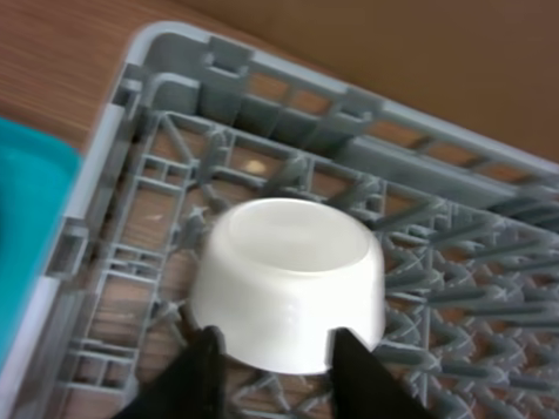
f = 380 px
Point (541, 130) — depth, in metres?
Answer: It's about 0.396 m away.
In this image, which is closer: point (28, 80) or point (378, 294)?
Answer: It looks like point (378, 294) is nearer.
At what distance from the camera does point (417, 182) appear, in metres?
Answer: Somewhere near 0.339 m.
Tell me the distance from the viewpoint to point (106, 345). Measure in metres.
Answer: The camera is 0.244 m from point (106, 345).
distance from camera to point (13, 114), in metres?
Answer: That's 0.283 m.
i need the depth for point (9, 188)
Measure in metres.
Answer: Point (9, 188) sits about 0.264 m away.
